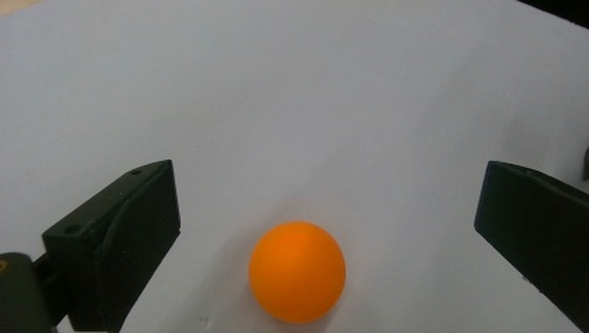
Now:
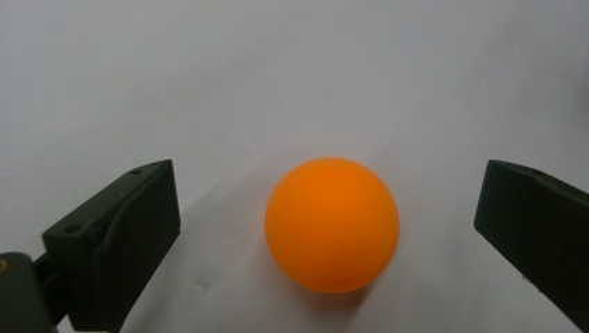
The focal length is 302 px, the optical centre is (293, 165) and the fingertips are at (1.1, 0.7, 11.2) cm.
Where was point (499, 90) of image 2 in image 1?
[443, 143]
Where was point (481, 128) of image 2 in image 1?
[426, 178]
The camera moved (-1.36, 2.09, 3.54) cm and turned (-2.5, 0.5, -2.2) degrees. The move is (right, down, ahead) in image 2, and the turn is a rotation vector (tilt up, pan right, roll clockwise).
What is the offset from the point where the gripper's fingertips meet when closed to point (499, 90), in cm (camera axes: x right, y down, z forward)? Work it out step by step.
Same point in image 1: (443, 143)
Lens distortion: small
Without the rotation = (443, 143) rotated by (2.5, -0.5, 2.2) degrees = (441, 136)
Shift in x = 441 - 499 = -58 px
Pixels from centre = 441 - 293 = 148 px
Depth = (focal length * move right - pixels from centre * move ahead) / shift = (302 * (-1.36) - 148 * 3.54) / (-58) = (-410.72 - 523.92) / (-58) = -934.64 / (-58) = 16.1 cm
Right of the camera ~ 11.1 cm
Down from the camera ~ -4.1 cm
From the fingertips = (right, down, depth) - fingertips = (11.1, -4.1, 16.1) - (1.1, 0.7, 11.2) = (10.0, -4.8, 4.9) cm
Between the fingers? no
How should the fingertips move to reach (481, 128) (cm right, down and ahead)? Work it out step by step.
Same point in image 1: (426, 178)
Lens distortion: small
Without the rotation = (426, 178) rotated by (2.5, -0.5, 2.2) degrees = (422, 170)
Shift in x = 422 - 481 = -59 px
Pixels from centre = 422 - 293 = 129 px
Depth = (focal length * move right - pixels from centre * move ahead) / shift = (302 * (-1.36) - 129 * 3.54) / (-59) = (-410.72 - 456.66) / (-59) = -867.38 / (-59) = 14.7 cm
Right of the camera = (x - centre x) * depth / focal length = (481 - 293) * 14.7 / 302 = 9.2 cm
Down from the camera = (y - centre y) * depth / focal length = (128 - 165) * 14.7 / 302 = -1.8 cm
From the fingertips = (right, down, depth) - fingertips = (9.2, -1.8, 14.7) - (1.1, 0.7, 11.2) = (8.1, -2.5, 3.5) cm
Between the fingers? no
